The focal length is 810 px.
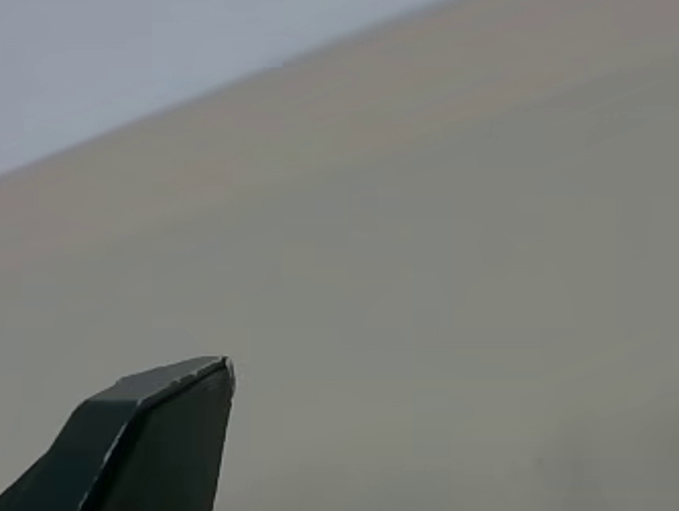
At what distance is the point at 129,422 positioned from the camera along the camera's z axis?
0.07 metres

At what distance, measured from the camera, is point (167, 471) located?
0.08 meters

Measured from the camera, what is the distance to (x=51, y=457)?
7.0 cm

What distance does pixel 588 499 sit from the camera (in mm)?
186
